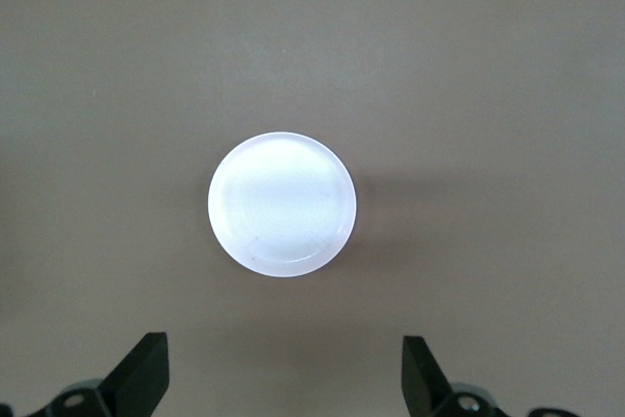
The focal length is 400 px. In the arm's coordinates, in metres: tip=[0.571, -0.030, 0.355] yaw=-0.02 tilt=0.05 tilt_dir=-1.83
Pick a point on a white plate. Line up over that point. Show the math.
White plate: pixel (281, 189)
Where the gripper would land: (307, 200)
Error right in the image ≈ -0.032 m
Error up in the image ≈ 0.014 m
Image right, in the arm's axes = (cos(yaw), sin(yaw)) = (cos(-0.02), sin(-0.02)) = (1.000, -0.020)
Image up, in the arm's axes = (-sin(yaw), cos(yaw)) = (0.020, 1.000)
Move = error right * image right + error up * image up = -0.032 * (1.000, -0.020) + 0.014 * (0.020, 1.000) = (-0.032, 0.015) m
Goal = tip + move = (0.571, -0.030) + (-0.032, 0.015) = (0.539, -0.015) m
Length of the move = sqrt((-0.032)^2 + 0.015^2) = 0.035 m
Lined up before moving (within 0.02 m)? 0.035 >= 0.02, so no
